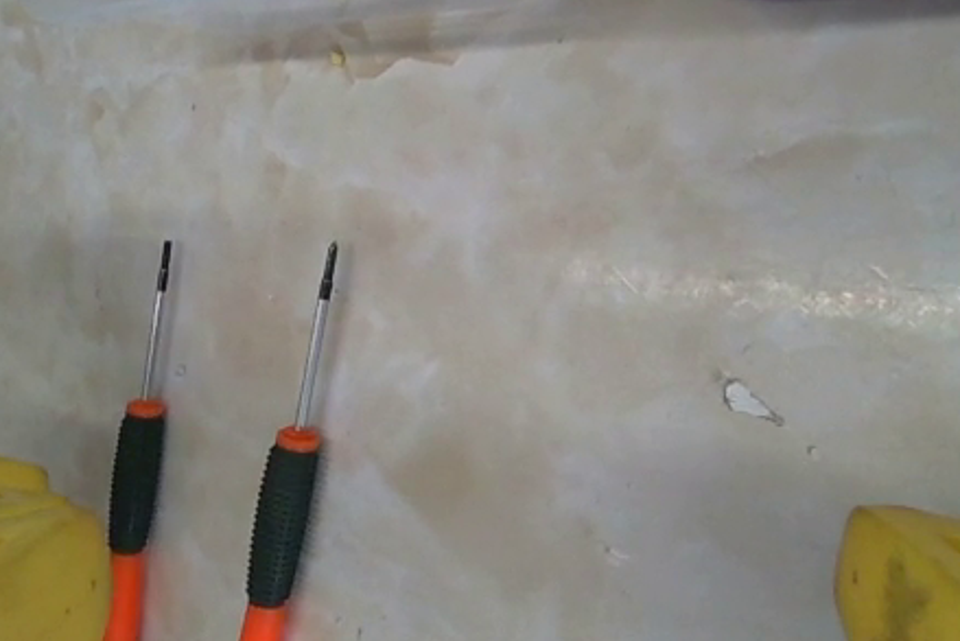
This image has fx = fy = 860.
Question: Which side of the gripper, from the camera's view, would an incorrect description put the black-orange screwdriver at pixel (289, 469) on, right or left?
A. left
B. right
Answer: B

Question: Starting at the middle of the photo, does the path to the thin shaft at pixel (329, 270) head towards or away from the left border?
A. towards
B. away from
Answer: A

